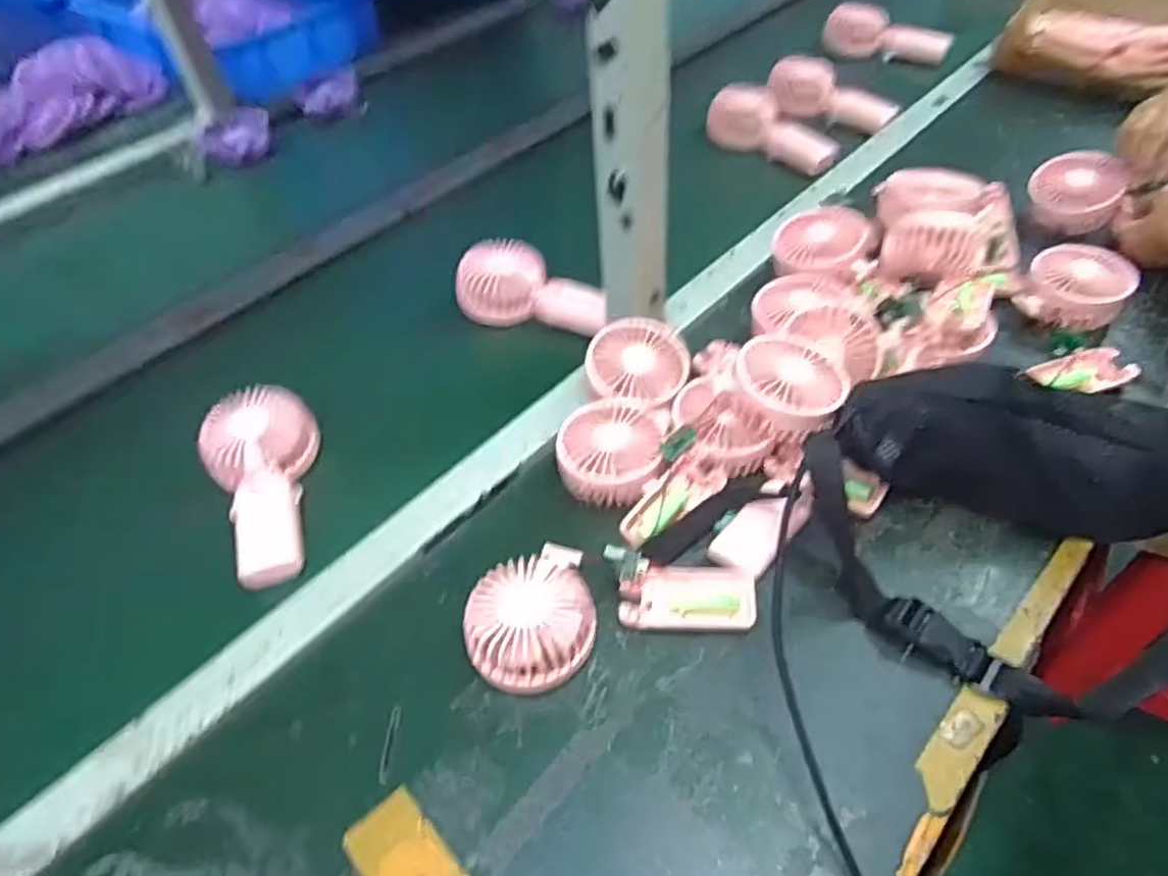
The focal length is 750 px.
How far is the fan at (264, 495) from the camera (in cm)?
60.8
